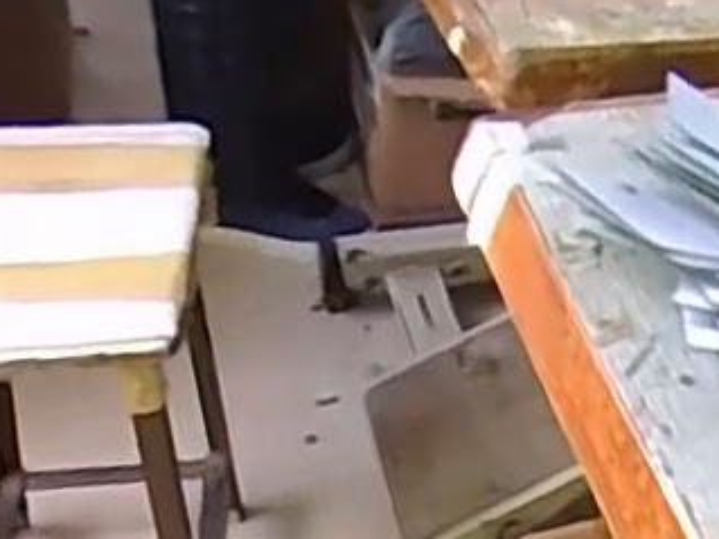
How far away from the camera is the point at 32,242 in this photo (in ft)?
3.603

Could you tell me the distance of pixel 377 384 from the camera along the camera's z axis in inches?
61.29

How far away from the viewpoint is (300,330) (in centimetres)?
172.9

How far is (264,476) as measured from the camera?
149.6 centimetres

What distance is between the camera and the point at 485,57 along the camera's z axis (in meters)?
0.621

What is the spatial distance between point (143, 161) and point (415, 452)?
0.407 m

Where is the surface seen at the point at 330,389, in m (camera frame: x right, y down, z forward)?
(-0.030, 0.138, 1.583)

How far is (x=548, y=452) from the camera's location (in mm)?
1255

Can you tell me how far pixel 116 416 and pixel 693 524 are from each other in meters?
0.967

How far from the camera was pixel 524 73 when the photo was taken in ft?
1.973

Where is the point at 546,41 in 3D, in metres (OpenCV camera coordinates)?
(0.087, -0.107, 0.613)

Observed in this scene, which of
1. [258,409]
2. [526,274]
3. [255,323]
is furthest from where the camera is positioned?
[255,323]

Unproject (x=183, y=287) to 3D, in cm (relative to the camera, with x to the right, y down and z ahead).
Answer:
(-12.7, 1.2, 102.7)

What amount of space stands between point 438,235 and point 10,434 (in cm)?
60.5

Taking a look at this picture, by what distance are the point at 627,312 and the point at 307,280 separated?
1358 millimetres

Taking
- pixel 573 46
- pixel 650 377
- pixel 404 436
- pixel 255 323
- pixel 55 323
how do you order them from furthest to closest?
pixel 255 323 → pixel 404 436 → pixel 55 323 → pixel 573 46 → pixel 650 377

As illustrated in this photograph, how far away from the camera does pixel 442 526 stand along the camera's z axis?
127.8 centimetres

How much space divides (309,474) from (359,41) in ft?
2.031

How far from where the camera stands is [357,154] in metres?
1.978

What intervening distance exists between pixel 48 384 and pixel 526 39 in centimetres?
75.9

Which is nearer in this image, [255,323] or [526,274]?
[526,274]

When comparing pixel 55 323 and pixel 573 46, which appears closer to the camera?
pixel 573 46
